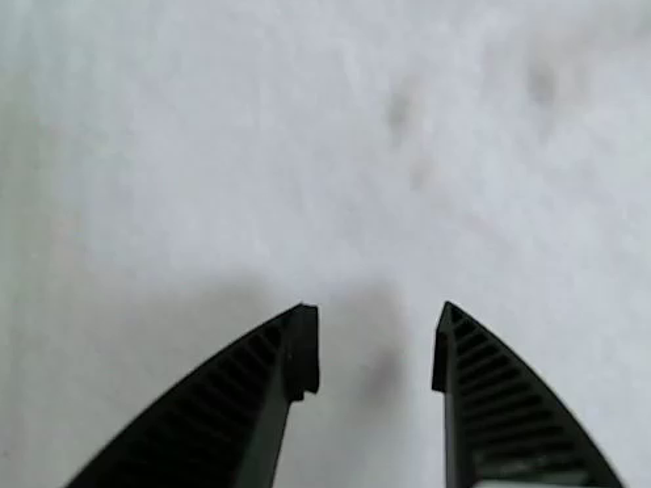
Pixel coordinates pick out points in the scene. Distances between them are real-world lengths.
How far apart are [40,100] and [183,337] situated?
0.249 feet

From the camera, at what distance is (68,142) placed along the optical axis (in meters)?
0.16

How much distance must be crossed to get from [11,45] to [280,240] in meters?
0.09

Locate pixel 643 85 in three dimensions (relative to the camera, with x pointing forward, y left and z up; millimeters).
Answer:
(144, -79, 39)

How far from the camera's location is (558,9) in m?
0.15

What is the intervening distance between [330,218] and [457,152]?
0.117ft

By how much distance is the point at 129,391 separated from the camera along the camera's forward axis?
148 mm

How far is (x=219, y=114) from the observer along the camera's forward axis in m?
0.15

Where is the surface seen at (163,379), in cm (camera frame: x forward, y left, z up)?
(15.1, 4.1, -3.4)

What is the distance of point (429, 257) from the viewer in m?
0.14

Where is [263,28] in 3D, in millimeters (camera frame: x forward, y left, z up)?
(161, 17, 58)

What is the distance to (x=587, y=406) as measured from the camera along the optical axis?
0.14 meters

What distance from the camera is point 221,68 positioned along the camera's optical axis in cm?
15.7

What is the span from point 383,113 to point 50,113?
0.09 metres

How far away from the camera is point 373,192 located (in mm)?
149

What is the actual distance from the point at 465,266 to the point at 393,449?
0.05 metres

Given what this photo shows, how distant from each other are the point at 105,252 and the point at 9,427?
0.161 feet

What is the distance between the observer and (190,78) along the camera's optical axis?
15.8 centimetres
